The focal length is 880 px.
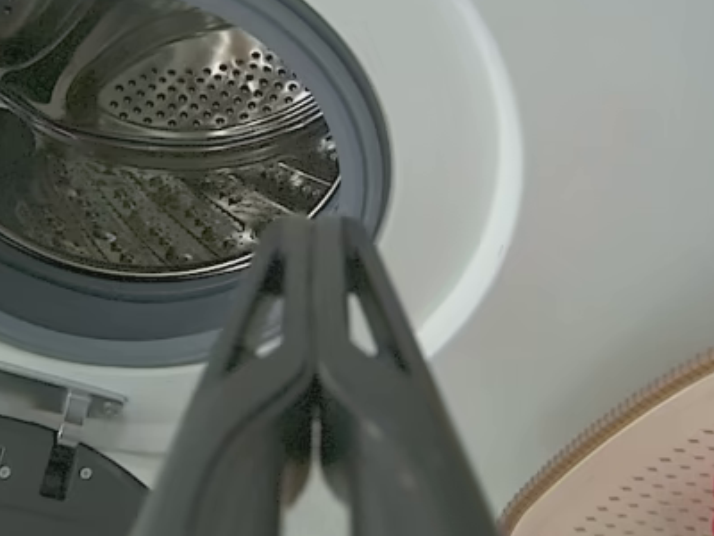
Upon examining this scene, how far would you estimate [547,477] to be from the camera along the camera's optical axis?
2.039 ft

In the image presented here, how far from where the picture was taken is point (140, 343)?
2.136 feet

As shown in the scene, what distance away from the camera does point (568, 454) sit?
1.987 ft

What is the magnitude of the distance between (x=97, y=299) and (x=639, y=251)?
15.39 inches

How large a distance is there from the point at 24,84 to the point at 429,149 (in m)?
0.551

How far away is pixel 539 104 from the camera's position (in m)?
0.493

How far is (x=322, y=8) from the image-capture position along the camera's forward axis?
462 millimetres

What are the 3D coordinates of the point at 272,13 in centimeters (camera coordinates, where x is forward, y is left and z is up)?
(45.9, 4.6, 13.5)

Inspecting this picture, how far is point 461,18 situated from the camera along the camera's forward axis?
0.469 meters

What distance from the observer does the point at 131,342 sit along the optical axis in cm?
65.0

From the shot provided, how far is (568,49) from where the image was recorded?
470 millimetres

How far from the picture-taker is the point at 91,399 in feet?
2.236

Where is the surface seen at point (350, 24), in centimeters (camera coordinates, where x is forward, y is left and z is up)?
(47.0, 0.5, 13.1)

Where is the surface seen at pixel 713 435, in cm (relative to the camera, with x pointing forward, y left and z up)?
(58.1, -22.1, -10.4)
